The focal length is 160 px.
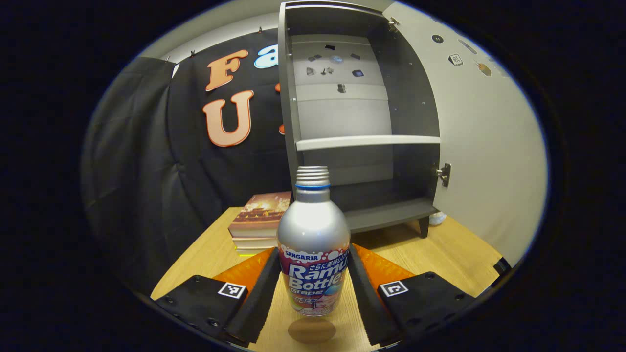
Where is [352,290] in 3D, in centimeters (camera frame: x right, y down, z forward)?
(9.0, 28.3, 25.4)

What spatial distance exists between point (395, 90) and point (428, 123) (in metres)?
0.223

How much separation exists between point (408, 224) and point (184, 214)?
1136mm

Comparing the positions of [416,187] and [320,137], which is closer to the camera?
[416,187]

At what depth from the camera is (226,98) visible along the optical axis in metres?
0.649

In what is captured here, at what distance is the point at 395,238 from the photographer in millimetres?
396

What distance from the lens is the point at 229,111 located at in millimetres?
675

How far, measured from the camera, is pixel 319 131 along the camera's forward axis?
54.4cm

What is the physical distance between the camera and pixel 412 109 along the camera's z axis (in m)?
0.368

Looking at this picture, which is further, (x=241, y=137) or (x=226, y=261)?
(x=241, y=137)

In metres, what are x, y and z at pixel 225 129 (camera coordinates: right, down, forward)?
(-0.463, -0.299, 0.704)

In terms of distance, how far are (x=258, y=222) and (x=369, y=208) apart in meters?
0.304

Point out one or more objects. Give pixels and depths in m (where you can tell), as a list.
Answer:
- round coaster [311,330]
- wooden table [454,254]
- cabinet door [484,146]
- white shelf [367,142]: 0.272 m
- bottle [313,244]: 0.099 m

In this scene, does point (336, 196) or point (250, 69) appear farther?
point (250, 69)

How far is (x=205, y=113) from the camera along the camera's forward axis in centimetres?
67.1

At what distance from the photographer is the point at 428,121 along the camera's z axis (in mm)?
309

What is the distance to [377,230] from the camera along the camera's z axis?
45.8 centimetres

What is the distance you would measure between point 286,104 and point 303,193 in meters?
0.204
